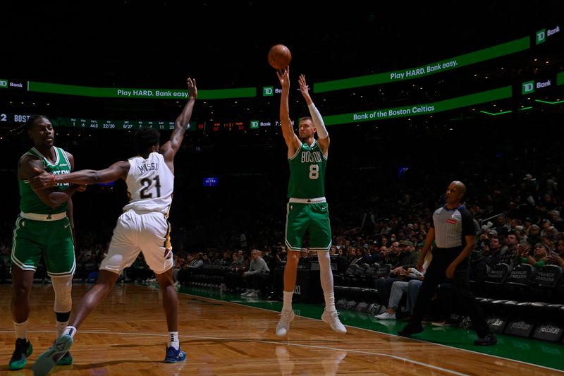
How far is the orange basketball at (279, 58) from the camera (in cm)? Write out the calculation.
Edge pixels: (279, 44), (279, 70)
Real span ≈ 26.3 cm
Span in pixels = 70 − 44 = 26 px
Focal length ≈ 590 px
Distance = focal length × real span / span in pixels = 590 × 26.3 / 26 = 596.8 cm
